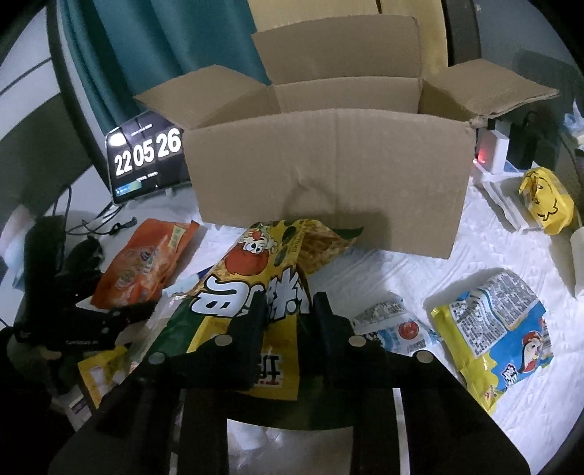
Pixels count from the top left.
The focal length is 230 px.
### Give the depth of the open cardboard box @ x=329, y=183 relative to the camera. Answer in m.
0.164

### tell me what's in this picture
a black gripper is over a yellow snack bag on a white table, with more snack packets around it, an open cardboard box behind and a digital clock to the left.

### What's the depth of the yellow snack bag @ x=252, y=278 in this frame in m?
0.140

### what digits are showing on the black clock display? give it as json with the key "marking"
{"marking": "22:05:26"}

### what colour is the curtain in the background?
teal

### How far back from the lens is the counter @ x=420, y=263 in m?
0.185

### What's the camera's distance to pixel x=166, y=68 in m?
0.312

